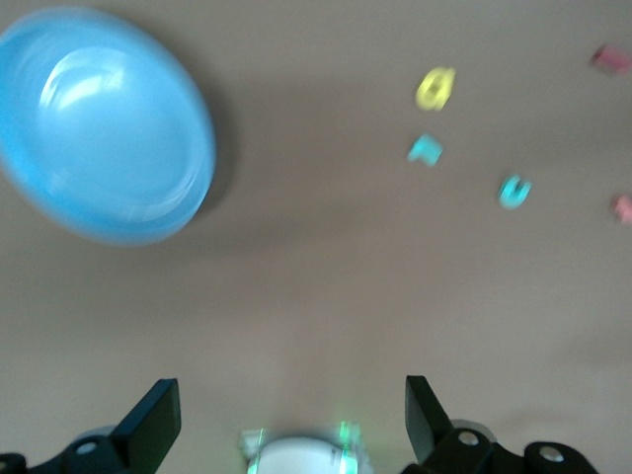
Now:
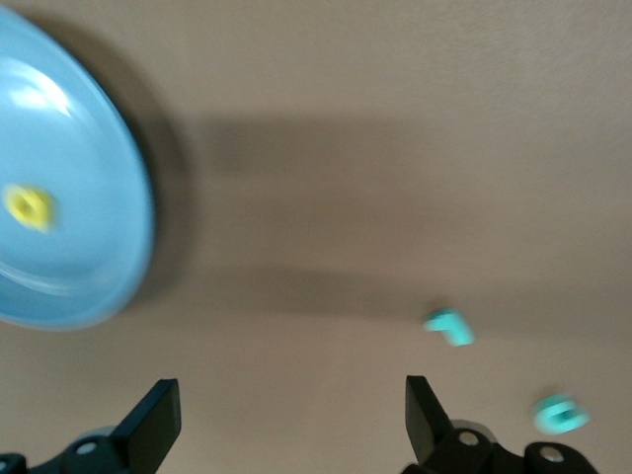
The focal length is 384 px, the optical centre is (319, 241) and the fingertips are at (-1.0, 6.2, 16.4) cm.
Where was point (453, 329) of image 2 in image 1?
[426, 148]
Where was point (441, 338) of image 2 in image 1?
[421, 164]
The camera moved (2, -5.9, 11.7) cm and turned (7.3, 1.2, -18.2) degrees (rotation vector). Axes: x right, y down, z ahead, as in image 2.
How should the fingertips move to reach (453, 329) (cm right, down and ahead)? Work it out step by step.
Same point in image 1: (426, 148)
Lens distortion: small
Corrected for the turn = (426, 148) rotated by (-7.3, -1.2, 18.2) degrees = (431, 234)
Shift in y = 234 − 329 = -95 px
Pixels from centre = 234 − 241 = -7 px
Depth = (focal length × move down − pixels from centre × move ahead) / shift = (384 × (-5.9) − (-7) × 11.7) / (-95) = (-2265.6 − (-81.9)) / (-95) = -2183.7 / (-95) = 23.0 cm
Right of the camera = (x − centre x) × depth / focal length = (453 − 319) × 23.0 / 384 = 8.0 cm
Down from the camera = (y − centre y) × depth / focal length = (329 − 241) × 23.0 / 384 = 5.3 cm
Offset = (right, down, depth) − fingertips = (8.0, 5.3, 23.0) − (-1.0, 6.2, 16.4) = (9.0, -0.9, 6.6) cm
Between the fingers? no
